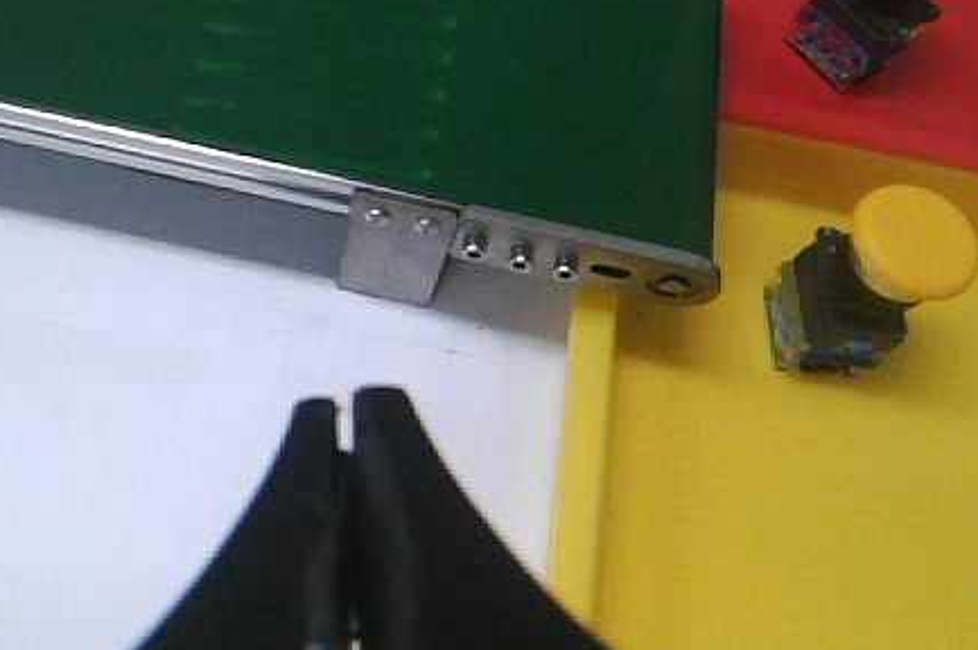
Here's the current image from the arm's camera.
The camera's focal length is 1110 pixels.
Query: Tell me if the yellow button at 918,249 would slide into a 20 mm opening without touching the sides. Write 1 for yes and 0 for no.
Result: 0
